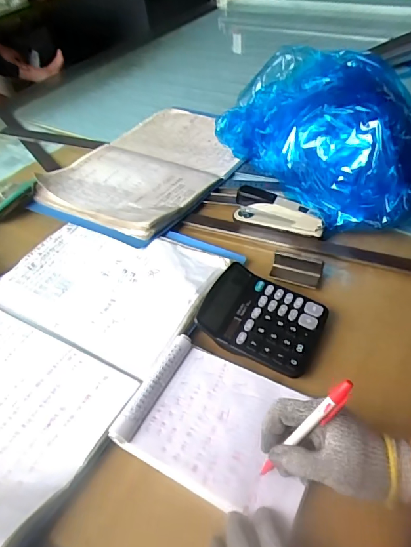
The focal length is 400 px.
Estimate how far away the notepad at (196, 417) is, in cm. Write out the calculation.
Edge pixels: (125, 406), (303, 495)
Actual size parallel to the image plane ~ 21.4 cm
Apparent size = sqrt((303 - 125)**2 + (495 - 406)**2) = 199 px
Depth = focal length * actual size / apparent size = 400 * 21.4 / 199 = 43.0 cm
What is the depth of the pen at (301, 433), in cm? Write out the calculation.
Edge pixels: (350, 381), (263, 475)
Actual size parallel to the image plane ~ 11.3 cm
Apparent size = sqrt((350 - 263)**2 + (475 - 381)**2) = 128 px
Depth = focal length * actual size / apparent size = 400 * 11.3 / 128 = 35.3 cm
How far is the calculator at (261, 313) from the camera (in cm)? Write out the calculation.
Edge pixels: (207, 293), (317, 348)
Actual size parallel to the image plane ~ 15.8 cm
Apparent size = sqrt((317 - 207)**2 + (348 - 293)**2) = 123 px
Depth = focal length * actual size / apparent size = 400 * 15.8 / 123 = 51.4 cm
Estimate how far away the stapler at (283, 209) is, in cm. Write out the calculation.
Edge pixels: (236, 201), (322, 221)
Actual size parallel to the image plane ~ 13.9 cm
Apparent size = sqrt((322 - 236)**2 + (221 - 201)**2) = 88 px
Depth = focal length * actual size / apparent size = 400 * 13.9 / 88 = 63.2 cm
